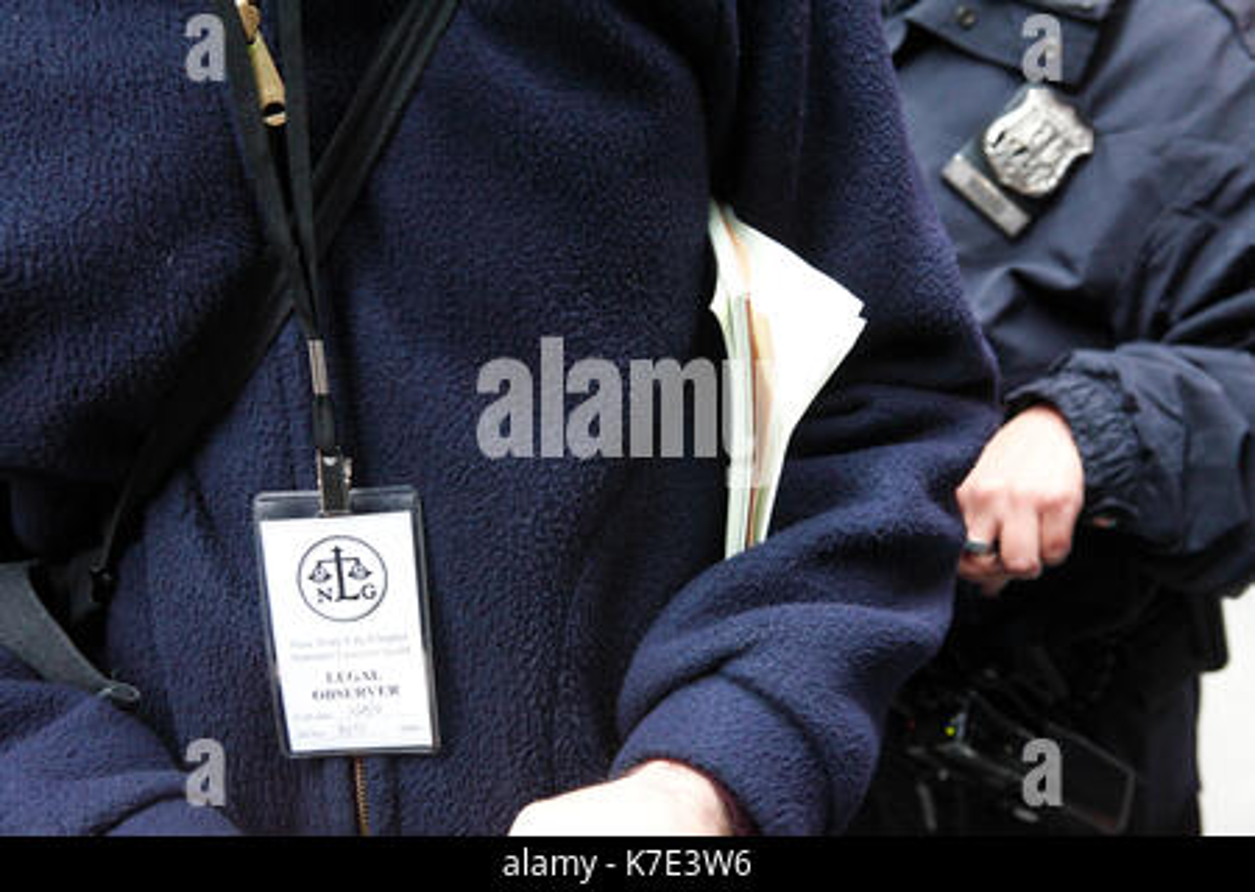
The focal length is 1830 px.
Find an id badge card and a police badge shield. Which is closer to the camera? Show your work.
Id badge card: at (347, 623), depth ≈ 81.2 cm
Police badge shield: at (1022, 157), depth ≈ 131.5 cm
Depths: 81.2 < 131.5
Answer: id badge card
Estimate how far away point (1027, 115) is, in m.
1.32
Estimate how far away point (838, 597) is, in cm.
82.8
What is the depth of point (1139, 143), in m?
1.30
